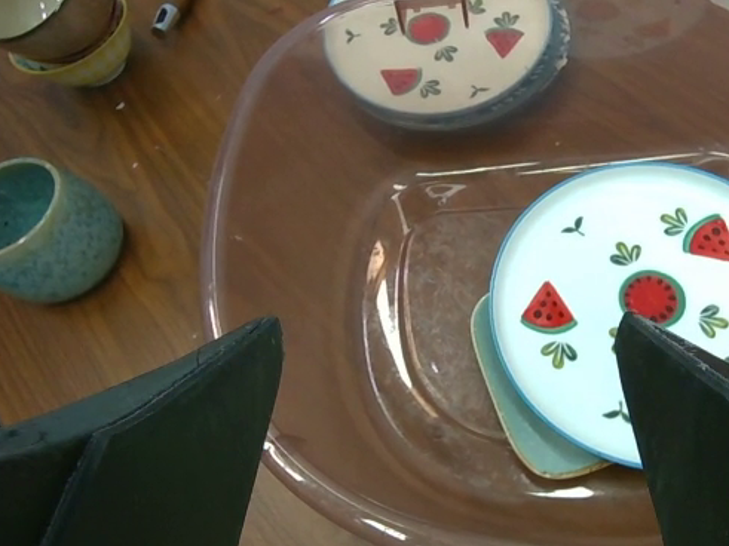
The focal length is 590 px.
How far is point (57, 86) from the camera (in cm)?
62.0
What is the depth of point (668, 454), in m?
0.11
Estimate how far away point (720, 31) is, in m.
0.39
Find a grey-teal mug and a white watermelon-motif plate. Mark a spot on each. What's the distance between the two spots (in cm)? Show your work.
Grey-teal mug: pixel (43, 233), depth ≈ 42.1 cm
White watermelon-motif plate: pixel (670, 242), depth ≈ 39.2 cm
Offset in the image plane ≈ 44.4 cm
Depth offset = 42.1 - 39.2 = 2.9 cm
Total distance = √(offset in the image plane² + depth offset²) = √(44.4² + 2.9²) = 44.5 cm
